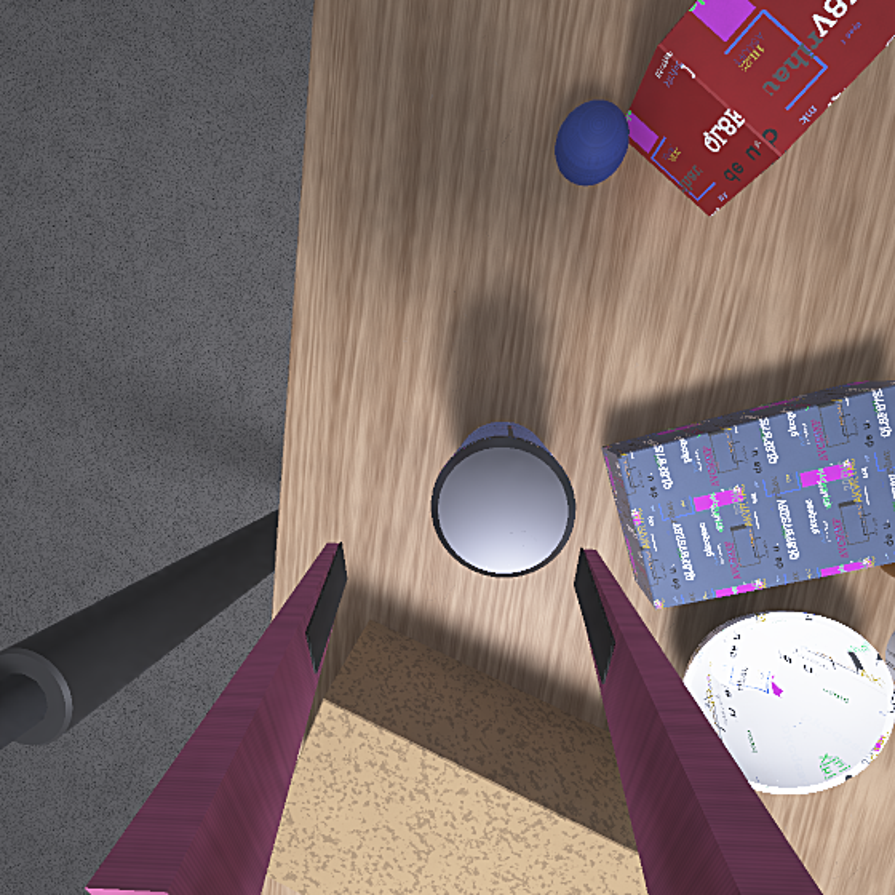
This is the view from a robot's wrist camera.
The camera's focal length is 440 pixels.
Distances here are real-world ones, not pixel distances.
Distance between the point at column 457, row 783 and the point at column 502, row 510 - 17 centimetres
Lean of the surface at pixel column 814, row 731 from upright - 35 degrees
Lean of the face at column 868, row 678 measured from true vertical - 26 degrees
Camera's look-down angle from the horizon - 80 degrees
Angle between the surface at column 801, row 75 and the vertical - 90 degrees
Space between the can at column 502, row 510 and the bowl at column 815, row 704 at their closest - 12 centimetres
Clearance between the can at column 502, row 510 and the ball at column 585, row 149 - 15 centimetres
